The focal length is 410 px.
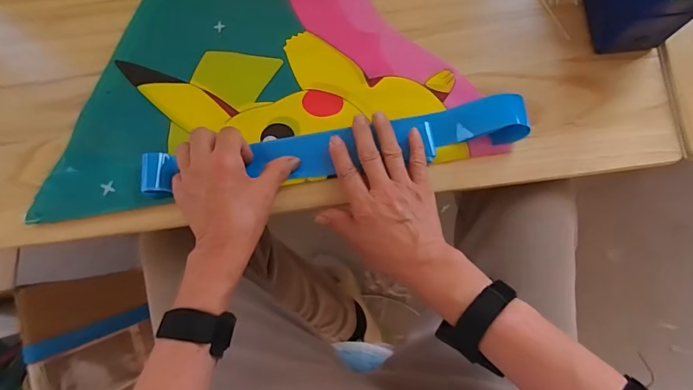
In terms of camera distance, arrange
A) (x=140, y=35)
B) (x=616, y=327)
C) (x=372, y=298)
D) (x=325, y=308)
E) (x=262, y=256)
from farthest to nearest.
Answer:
(x=616, y=327) → (x=372, y=298) → (x=325, y=308) → (x=262, y=256) → (x=140, y=35)

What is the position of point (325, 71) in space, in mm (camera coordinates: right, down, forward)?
(-24, -138, 459)

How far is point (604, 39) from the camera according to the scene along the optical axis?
0.437m

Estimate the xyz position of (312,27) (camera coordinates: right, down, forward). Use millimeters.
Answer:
(-40, -193, 469)

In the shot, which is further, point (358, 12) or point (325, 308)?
point (325, 308)

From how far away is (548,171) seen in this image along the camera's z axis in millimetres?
447

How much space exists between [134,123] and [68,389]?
17.05 inches

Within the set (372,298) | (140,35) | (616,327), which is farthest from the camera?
(616,327)

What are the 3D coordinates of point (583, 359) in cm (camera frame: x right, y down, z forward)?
(17.3, 12.0, 29.9)

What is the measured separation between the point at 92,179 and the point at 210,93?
0.516 ft

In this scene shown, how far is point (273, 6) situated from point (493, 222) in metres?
0.355

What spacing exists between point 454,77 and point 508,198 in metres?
0.150

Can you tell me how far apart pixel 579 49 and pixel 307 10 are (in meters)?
0.308

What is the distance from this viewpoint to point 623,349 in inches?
43.19

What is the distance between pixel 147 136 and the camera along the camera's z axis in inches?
17.85

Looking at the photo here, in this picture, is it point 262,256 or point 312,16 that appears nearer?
point 312,16

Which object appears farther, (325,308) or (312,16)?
(325,308)

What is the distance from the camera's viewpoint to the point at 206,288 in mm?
341

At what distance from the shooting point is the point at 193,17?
1.503 feet

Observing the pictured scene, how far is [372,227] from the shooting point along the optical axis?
1.277 ft

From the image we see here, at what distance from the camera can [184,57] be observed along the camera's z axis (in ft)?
1.498

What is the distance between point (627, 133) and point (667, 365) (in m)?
0.834

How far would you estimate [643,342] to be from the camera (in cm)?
102.2
